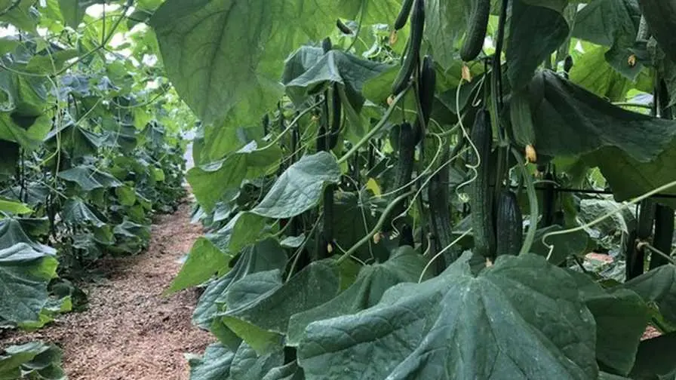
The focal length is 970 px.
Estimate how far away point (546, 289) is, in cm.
97.2
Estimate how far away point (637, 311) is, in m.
1.087
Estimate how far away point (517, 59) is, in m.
1.110
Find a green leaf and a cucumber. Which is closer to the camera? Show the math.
Green leaf: pixel (361, 290), depth ≈ 120.3 cm
Cucumber: pixel (481, 187), depth ≈ 109.1 cm
Compare the depths: 109.1 < 120.3
Closer to the camera: cucumber
